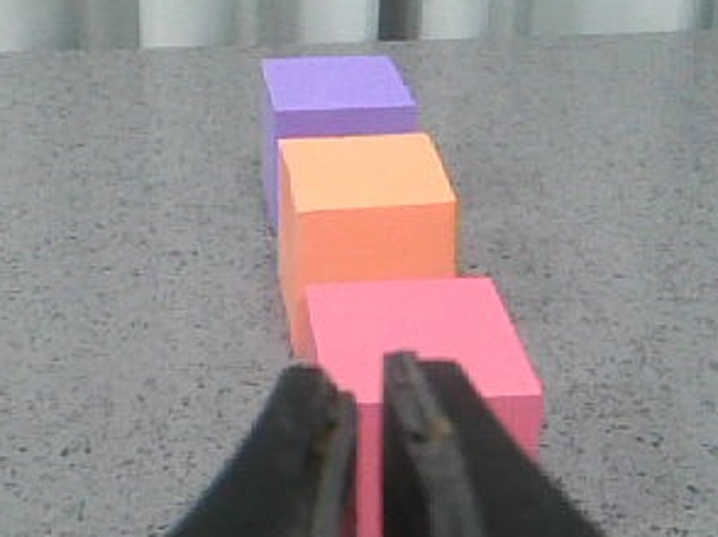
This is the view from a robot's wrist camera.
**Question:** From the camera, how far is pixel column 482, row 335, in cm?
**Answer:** It's roughly 35.3 cm from the lens.

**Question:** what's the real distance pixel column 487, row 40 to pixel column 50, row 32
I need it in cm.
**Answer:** About 26.8 cm, straight-line.

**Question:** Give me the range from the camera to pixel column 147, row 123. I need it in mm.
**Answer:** Depth: 619 mm.

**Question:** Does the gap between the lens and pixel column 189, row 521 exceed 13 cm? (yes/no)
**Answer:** No

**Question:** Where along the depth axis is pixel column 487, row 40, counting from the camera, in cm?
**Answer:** Roughly 74.0 cm from the viewpoint.

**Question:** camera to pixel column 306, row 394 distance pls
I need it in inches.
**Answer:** It's roughly 4.4 in from the lens.

